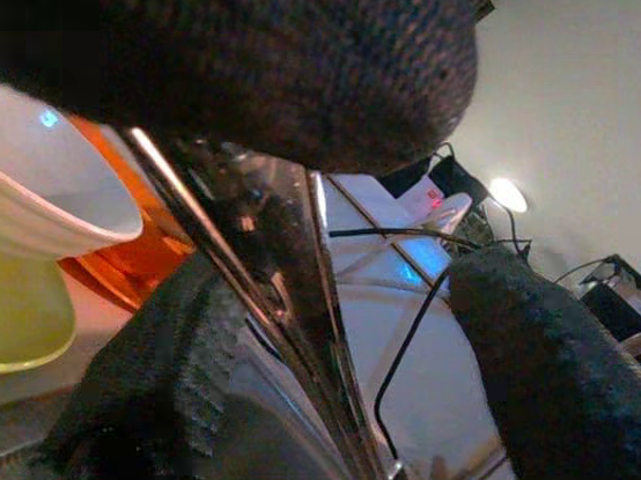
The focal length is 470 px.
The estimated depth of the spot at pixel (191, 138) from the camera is 5.1 centimetres.
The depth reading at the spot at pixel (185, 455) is 6.3 centimetres.
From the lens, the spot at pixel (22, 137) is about 24.7 centimetres away.
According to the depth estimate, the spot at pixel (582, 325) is 7.0 centimetres from the camera.
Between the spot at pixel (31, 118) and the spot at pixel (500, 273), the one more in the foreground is the spot at pixel (500, 273).
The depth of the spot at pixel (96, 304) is 30.3 centimetres.
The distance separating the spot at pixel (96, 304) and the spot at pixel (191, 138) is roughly 28.9 centimetres.
